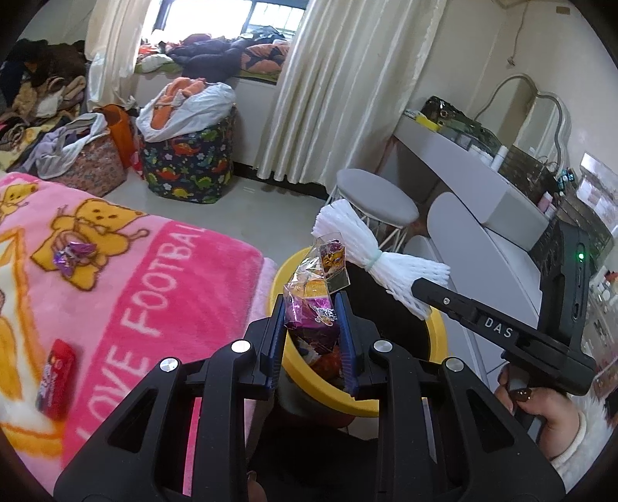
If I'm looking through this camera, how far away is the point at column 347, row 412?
19.8 cm.

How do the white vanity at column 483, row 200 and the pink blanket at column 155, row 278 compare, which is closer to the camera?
The pink blanket.

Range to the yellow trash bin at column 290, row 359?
21.8 cm.

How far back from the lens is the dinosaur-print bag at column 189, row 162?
96.3 cm.

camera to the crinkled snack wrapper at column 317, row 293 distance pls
11.7 cm.

